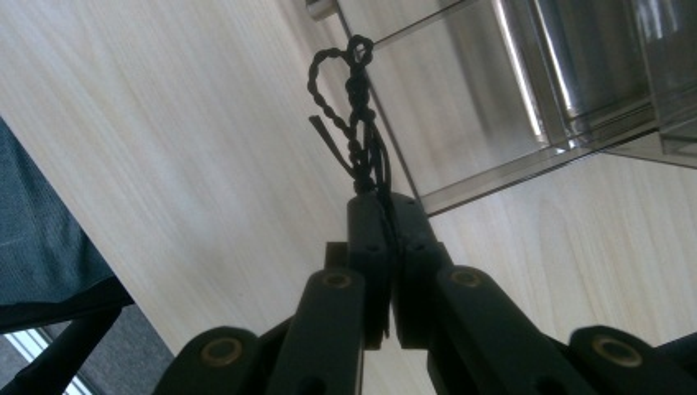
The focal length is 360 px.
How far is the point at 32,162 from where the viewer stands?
9.59 inches

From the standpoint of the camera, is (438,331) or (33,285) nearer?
(438,331)

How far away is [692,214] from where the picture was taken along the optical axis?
0.204 meters

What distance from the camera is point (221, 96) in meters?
0.190

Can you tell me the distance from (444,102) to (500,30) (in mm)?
45

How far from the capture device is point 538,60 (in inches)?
7.32

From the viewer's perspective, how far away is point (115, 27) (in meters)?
0.181

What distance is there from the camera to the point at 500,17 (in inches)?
7.13

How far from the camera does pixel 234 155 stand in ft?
0.649

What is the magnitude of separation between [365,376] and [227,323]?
0.316 feet

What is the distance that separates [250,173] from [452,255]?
0.418 feet

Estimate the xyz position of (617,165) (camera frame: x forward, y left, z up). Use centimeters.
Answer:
(19.8, -15.0, 1.8)

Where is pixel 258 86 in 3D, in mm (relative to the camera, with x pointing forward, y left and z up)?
(189, 47, 59)

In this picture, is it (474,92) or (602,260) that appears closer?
(474,92)

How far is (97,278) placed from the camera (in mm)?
295

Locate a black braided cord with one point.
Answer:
(354, 99)

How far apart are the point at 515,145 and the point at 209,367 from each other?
0.627 ft

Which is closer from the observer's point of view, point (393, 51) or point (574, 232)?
point (393, 51)
